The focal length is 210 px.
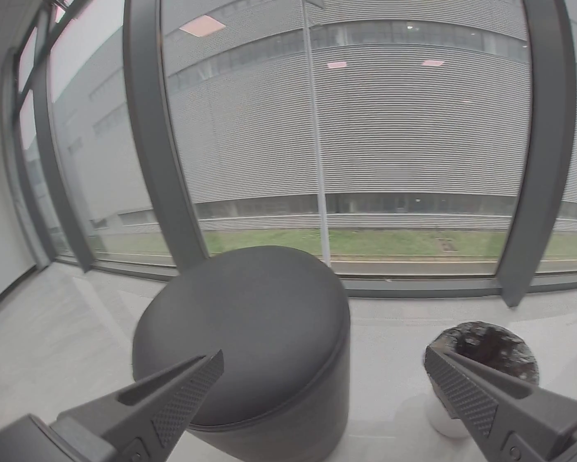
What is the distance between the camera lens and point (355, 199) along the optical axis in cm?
75.9

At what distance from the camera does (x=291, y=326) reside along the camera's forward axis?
0.727ft

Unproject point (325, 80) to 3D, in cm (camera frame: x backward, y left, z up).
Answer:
(-61.9, -10.6, 49.7)

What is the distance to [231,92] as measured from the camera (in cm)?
72.6

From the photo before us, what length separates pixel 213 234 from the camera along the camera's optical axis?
1.03 m

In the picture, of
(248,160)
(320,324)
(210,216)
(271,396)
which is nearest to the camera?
(271,396)

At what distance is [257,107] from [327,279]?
0.69m

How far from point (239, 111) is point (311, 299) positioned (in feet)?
2.48

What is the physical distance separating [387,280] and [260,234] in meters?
0.58

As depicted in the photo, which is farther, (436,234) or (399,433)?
(436,234)

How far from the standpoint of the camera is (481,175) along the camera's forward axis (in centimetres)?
56.4

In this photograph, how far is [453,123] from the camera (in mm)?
536

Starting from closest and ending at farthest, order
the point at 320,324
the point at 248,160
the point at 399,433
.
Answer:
the point at 320,324, the point at 399,433, the point at 248,160

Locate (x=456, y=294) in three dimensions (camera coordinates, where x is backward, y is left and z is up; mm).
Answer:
(-688, -683, -255)

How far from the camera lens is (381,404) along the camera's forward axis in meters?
0.44

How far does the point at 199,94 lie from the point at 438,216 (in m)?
1.04

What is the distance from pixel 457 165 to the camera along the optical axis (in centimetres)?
58.6

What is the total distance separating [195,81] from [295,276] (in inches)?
34.86

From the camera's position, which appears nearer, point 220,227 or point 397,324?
point 397,324

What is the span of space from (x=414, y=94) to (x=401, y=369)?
0.87m

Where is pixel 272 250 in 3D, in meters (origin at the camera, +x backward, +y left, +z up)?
(-0.387, 0.030, -0.035)

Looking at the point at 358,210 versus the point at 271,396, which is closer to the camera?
the point at 271,396

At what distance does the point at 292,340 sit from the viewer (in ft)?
0.67
